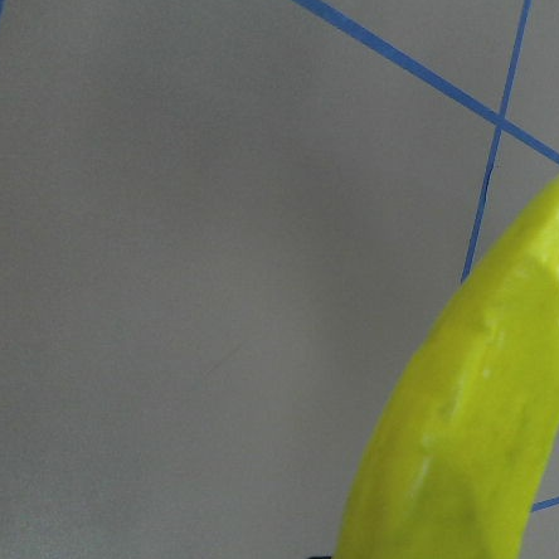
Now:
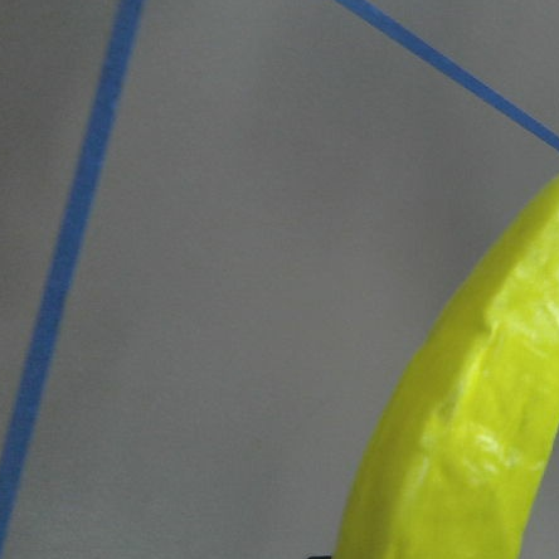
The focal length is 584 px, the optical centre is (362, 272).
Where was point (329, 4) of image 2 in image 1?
out of view
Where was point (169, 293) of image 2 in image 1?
out of view
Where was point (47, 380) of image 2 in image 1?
out of view
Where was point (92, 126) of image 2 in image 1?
out of view
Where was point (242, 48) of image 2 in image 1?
out of view
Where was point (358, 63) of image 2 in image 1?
out of view
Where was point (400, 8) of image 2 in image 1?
out of view
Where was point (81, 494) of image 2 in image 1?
out of view
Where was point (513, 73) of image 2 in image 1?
out of view
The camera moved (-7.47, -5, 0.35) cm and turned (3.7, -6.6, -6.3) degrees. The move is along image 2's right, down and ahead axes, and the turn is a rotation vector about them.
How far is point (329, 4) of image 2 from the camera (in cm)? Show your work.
Match in image 1: out of view, so can't triangulate
Depth ≈ 28.0 cm
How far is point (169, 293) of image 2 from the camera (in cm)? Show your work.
Match in image 1: out of view, so can't triangulate
Depth ≈ 26.1 cm
